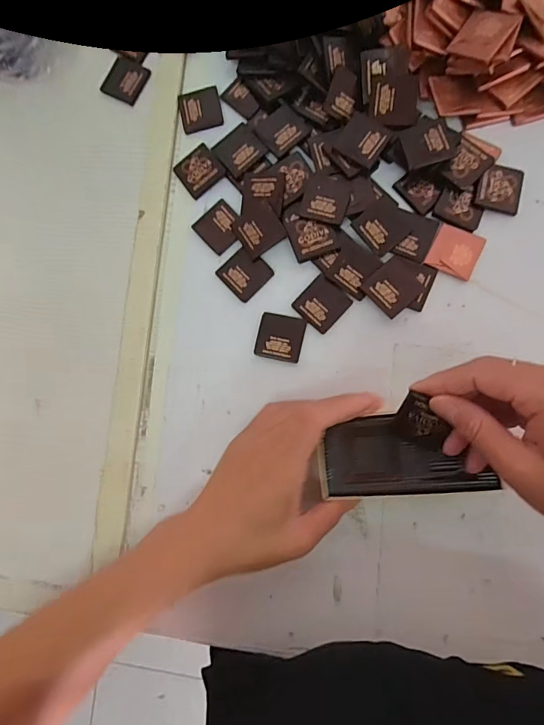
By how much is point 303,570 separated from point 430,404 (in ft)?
0.510

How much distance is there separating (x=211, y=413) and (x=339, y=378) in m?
0.101

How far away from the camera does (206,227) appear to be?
350 mm

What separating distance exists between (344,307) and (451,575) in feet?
0.670

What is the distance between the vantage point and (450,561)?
0.304 meters

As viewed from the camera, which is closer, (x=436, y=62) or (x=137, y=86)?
(x=436, y=62)

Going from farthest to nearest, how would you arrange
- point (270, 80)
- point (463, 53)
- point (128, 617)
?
1. point (270, 80)
2. point (463, 53)
3. point (128, 617)

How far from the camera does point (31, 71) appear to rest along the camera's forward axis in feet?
1.232

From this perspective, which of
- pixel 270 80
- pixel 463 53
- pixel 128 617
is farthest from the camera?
pixel 270 80

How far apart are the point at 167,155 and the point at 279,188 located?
4.15 inches

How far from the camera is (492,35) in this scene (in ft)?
0.965

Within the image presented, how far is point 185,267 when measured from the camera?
0.352m

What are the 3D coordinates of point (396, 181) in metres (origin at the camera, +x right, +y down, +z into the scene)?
(0.097, -0.141, 0.338)

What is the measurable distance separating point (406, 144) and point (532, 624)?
0.345 metres

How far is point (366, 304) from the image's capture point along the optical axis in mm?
329

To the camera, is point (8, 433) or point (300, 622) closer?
point (300, 622)

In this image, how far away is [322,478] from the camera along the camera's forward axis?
0.950ft

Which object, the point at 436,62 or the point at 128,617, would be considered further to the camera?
the point at 436,62

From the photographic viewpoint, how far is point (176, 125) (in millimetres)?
366

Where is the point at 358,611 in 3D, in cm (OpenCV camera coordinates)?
(6.1, 17.5, 30.7)

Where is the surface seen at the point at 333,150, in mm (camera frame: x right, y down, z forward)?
(47, -162, 332)

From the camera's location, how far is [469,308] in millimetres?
320

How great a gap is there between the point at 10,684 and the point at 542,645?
1.095 feet
